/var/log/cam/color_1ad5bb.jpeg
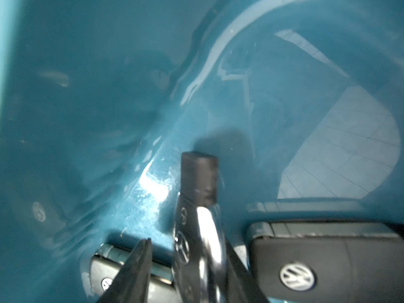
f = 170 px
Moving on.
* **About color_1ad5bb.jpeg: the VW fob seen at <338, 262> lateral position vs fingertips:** Right 6.5cm.
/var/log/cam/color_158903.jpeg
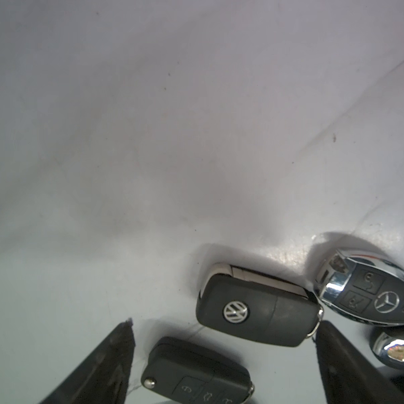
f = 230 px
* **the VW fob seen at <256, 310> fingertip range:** 3.0cm.
